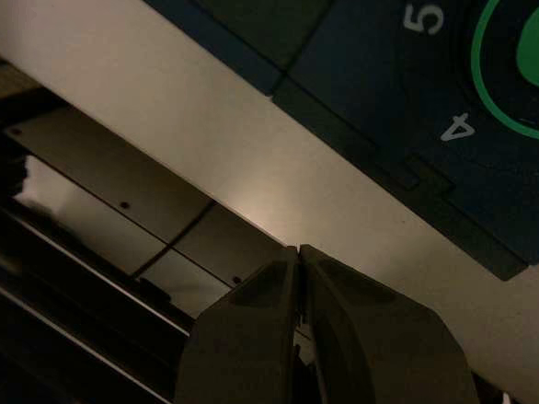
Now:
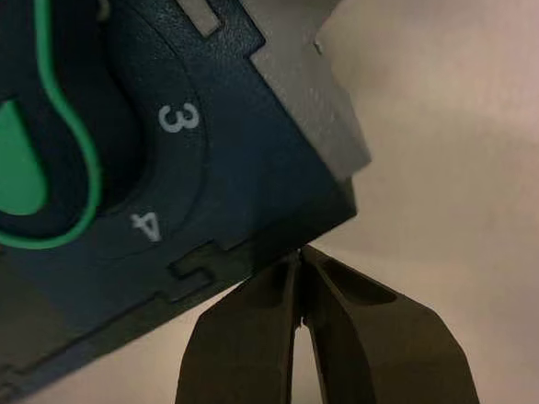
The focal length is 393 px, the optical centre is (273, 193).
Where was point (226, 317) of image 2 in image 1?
on the gripper
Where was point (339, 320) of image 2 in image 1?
on the gripper
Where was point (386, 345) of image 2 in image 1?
on the gripper
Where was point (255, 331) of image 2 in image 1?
on the gripper
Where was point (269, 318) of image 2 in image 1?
on the gripper
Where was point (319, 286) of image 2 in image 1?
on the gripper
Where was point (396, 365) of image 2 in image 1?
on the gripper
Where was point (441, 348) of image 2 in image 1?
on the gripper
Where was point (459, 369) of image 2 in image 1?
on the gripper
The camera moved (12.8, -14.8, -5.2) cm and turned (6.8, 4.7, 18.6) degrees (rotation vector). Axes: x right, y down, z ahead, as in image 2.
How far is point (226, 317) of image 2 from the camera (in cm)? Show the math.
Same point in image 1: it moves with the camera, so can't triangulate
Estimated depth ≈ 8.2 cm
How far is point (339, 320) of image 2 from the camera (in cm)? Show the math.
Same point in image 1: it moves with the camera, so can't triangulate
Estimated depth ≈ 8.6 cm
